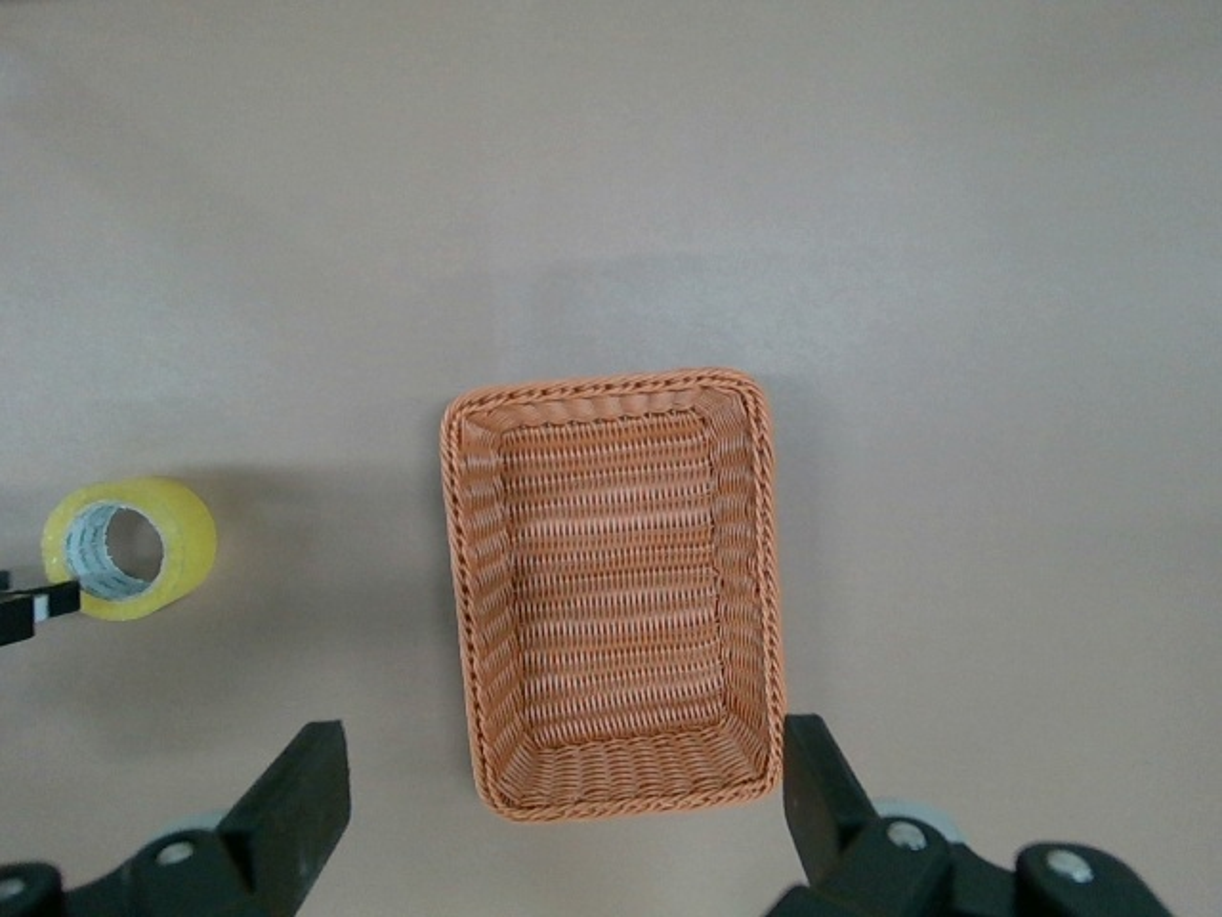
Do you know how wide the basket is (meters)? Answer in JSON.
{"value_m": 0.243}

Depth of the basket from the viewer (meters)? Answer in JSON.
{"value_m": 0.552}

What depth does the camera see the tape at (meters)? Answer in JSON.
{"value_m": 0.614}

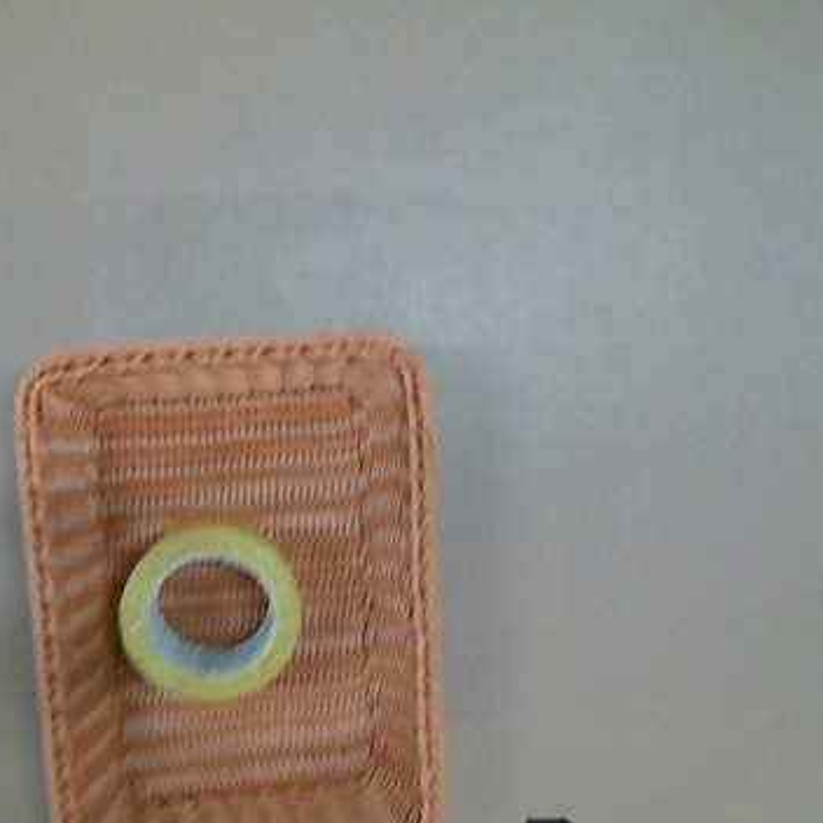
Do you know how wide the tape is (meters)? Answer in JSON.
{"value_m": 0.116}

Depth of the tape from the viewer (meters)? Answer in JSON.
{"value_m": 0.574}

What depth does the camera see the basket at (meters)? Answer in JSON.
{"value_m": 0.589}

